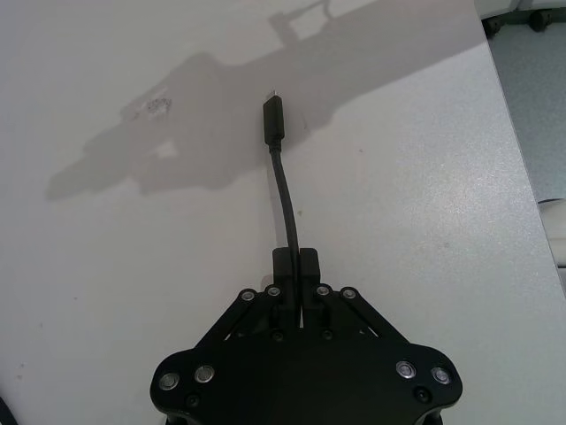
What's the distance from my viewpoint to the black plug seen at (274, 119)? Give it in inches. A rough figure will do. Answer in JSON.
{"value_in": 8}
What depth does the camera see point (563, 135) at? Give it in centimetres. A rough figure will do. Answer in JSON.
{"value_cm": 86}
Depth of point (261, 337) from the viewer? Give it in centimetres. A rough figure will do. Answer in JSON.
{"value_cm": 12}
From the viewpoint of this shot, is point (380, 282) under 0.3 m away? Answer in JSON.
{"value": true}
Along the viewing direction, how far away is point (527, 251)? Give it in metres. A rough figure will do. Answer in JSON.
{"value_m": 0.16}
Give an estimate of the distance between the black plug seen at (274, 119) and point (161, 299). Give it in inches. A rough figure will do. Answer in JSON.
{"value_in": 5}
